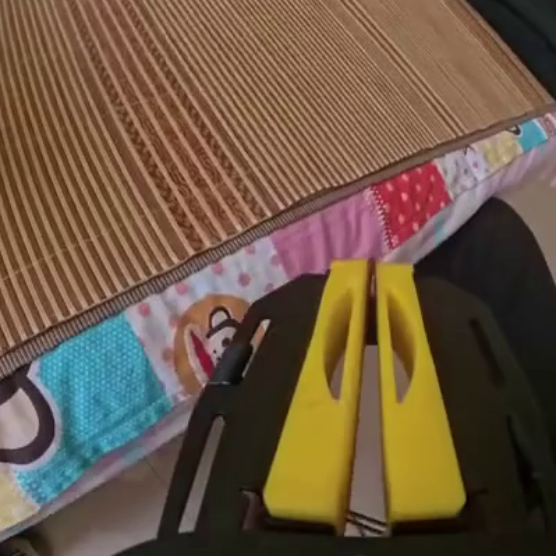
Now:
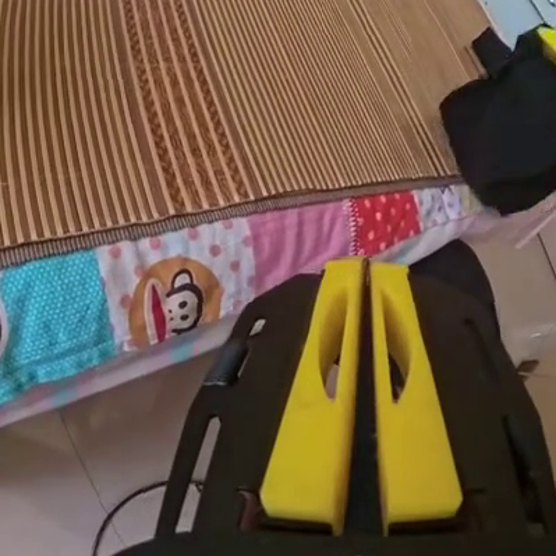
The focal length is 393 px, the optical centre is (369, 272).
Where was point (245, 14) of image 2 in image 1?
[216, 24]
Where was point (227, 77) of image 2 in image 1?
[214, 95]
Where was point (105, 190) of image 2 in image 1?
[118, 248]
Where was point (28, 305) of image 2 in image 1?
[73, 385]
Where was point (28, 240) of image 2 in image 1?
[55, 322]
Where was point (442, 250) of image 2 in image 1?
[477, 213]
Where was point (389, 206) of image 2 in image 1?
[413, 184]
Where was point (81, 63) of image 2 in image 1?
[61, 126]
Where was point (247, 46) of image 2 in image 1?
[226, 57]
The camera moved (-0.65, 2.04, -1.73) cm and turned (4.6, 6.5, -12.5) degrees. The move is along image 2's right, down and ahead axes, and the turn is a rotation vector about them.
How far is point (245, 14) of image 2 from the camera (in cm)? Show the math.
In image 1: (216, 24)
Lens distortion: too large to triangulate
Depth by eye ≈ 38.3 cm
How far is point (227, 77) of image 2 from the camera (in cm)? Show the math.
In image 1: (214, 95)
Lens distortion: too large to triangulate
Depth by eye ≈ 34.0 cm
